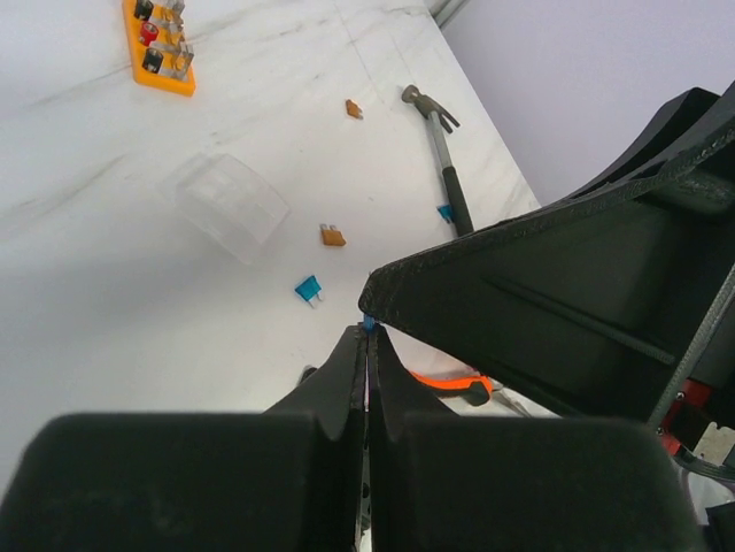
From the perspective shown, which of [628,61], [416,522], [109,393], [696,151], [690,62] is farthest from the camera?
[628,61]

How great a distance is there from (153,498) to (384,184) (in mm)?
412

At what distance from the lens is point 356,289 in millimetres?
344

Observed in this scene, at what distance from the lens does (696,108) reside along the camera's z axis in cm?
13.4

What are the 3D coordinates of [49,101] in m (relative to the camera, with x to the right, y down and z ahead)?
(-0.182, -0.101, 0.255)

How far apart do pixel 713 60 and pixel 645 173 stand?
0.576m

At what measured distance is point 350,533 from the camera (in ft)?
0.236

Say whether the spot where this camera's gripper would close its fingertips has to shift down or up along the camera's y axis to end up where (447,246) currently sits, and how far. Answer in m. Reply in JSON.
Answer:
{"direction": "up", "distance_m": 0.027}

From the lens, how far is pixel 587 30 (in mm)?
610

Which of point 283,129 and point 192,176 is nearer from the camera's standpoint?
point 192,176

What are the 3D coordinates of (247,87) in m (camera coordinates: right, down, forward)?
(-0.098, -0.155, 0.366)

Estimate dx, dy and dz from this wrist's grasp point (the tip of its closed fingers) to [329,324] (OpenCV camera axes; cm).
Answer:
(-2.0, 1.4, 16.3)

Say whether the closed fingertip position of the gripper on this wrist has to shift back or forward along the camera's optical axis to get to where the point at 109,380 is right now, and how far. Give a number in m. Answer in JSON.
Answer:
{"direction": "forward", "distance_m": 0.064}

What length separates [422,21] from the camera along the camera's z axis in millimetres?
674

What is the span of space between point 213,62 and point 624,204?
342 millimetres

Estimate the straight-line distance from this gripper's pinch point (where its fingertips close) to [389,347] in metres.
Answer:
0.030

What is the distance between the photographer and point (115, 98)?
11.15 inches

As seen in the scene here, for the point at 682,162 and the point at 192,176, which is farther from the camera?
the point at 192,176

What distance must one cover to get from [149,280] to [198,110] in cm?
14.2

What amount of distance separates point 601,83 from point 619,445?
0.702 m

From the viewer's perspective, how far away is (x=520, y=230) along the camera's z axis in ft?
0.380

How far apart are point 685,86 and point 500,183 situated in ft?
0.796

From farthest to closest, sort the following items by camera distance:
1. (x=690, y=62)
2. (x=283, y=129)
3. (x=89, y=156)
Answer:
(x=690, y=62), (x=283, y=129), (x=89, y=156)

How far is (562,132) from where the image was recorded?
2.115ft

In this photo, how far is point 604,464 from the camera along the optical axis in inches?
1.25

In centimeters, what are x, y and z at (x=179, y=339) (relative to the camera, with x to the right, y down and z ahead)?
(-10.2, 3.3, 24.3)

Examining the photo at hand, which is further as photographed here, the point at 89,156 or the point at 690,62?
the point at 690,62
